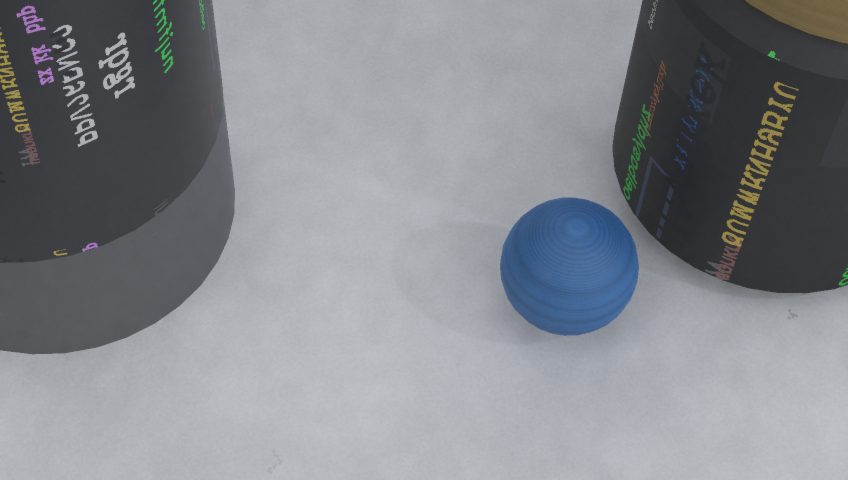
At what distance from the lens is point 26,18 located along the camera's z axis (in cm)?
26.9

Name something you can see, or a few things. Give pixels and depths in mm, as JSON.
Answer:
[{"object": "ball", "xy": [569, 266], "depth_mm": 343}]

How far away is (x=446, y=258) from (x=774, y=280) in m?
0.081

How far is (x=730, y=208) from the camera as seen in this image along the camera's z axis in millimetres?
349

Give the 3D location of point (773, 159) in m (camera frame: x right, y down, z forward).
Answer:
(0.077, -0.018, 0.330)

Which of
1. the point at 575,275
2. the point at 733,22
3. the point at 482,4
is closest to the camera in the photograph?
the point at 733,22

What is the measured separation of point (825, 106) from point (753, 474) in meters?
0.090

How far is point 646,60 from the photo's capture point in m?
0.349

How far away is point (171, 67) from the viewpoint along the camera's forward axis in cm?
30.8

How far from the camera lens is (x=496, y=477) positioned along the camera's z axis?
34.6cm

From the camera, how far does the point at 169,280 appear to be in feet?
1.174

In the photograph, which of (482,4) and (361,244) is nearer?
(361,244)

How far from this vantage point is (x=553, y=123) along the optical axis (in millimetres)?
406

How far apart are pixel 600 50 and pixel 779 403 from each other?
0.384ft

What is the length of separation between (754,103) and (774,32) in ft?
0.062

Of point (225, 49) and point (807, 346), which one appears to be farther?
point (225, 49)

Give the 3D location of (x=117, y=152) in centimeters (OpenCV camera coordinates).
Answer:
(-6.3, -1.8, 31.0)

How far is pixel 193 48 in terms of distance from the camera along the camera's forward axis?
1.034ft
